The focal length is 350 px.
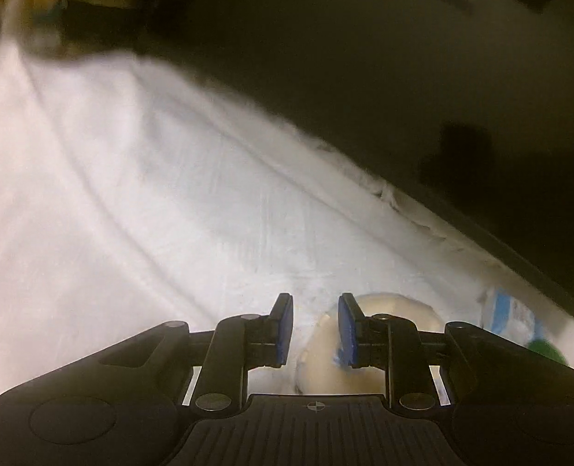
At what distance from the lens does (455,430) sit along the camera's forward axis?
49mm

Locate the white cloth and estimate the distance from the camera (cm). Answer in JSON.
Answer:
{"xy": [128, 200], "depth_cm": 26.7}

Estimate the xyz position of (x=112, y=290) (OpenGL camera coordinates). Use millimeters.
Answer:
(-123, -41, -217)

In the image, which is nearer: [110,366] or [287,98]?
[110,366]

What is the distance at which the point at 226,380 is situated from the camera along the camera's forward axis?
71mm

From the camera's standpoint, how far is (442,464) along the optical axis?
0.043 m

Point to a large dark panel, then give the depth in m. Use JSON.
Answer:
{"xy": [406, 75], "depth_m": 0.305}

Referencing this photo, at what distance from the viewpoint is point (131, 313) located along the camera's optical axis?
21.0cm

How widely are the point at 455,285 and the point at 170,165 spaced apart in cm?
30.6

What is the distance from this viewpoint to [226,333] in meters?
0.092

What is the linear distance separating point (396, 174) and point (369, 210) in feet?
0.165

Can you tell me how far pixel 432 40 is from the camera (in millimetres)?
277

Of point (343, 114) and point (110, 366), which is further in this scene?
point (343, 114)

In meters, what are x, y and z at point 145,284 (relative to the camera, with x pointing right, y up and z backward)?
(-0.099, -0.037, -0.225)

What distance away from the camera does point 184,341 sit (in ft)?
0.290

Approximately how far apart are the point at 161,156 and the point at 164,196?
51 millimetres

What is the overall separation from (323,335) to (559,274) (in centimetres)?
27.6

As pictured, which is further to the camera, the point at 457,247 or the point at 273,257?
the point at 457,247

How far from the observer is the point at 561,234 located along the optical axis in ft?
0.902

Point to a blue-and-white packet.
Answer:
(510, 320)
